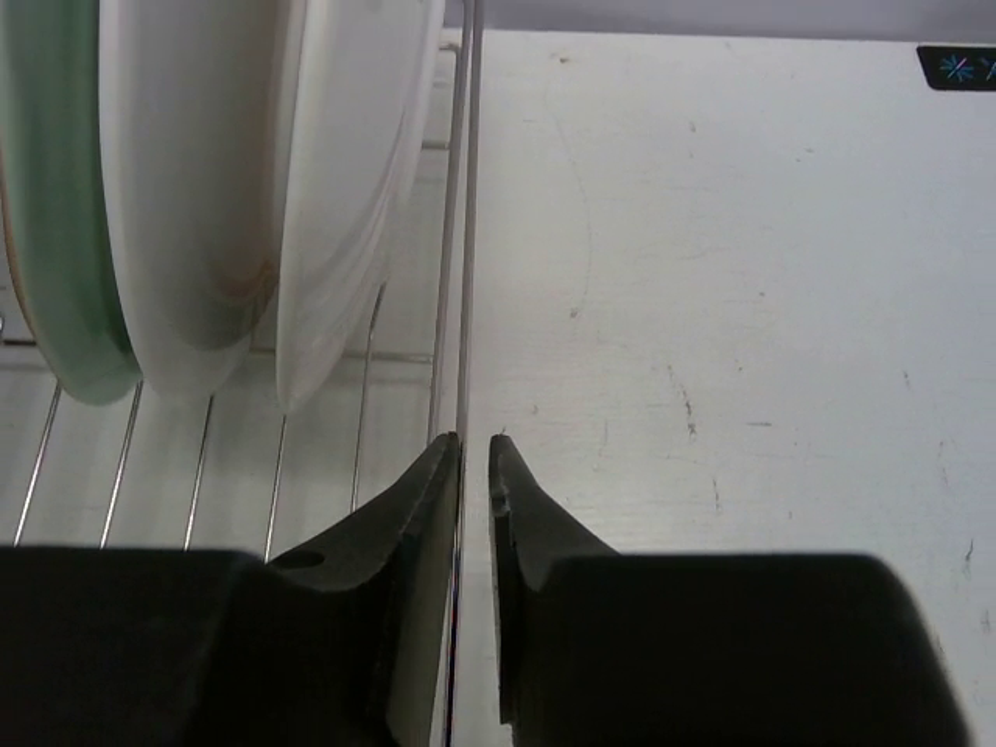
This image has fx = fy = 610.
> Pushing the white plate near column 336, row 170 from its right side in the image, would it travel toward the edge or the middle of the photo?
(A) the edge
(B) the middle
(A) the edge
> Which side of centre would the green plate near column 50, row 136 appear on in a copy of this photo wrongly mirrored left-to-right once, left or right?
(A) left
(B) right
(B) right
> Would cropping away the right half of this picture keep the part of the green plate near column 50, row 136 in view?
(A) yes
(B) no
(A) yes
